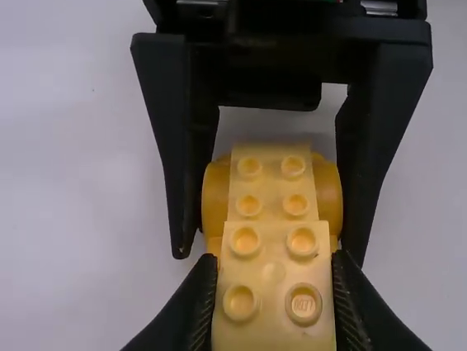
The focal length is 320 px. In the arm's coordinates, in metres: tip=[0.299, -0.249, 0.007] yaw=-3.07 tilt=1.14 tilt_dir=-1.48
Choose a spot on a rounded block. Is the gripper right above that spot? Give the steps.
Rounded block: pixel (303, 303)
Going straight down, the gripper lands at: (272, 272)
Error right in the image ≈ 0.007 m
Error up in the image ≈ -0.011 m
Image right, in the arm's axes = (cos(yaw), sin(yaw)) = (cos(-3.07), sin(-3.07)) = (-0.997, -0.072)
Image up, in the arm's axes = (-sin(yaw), cos(yaw)) = (0.072, -0.997)
Move = error right × image right + error up × image up = 0.007 × (-0.997, -0.072) + (-0.011) × (0.072, -0.997) = (-0.008, 0.010) m
Target = tip + move = (0.299, -0.249) + (-0.008, 0.010) = (0.291, -0.239) m
Length of the move = √((-0.008)² + 0.010²) = 0.013 m
Lined up (within 0.02 m)? 0.013 < 0.02, so yes
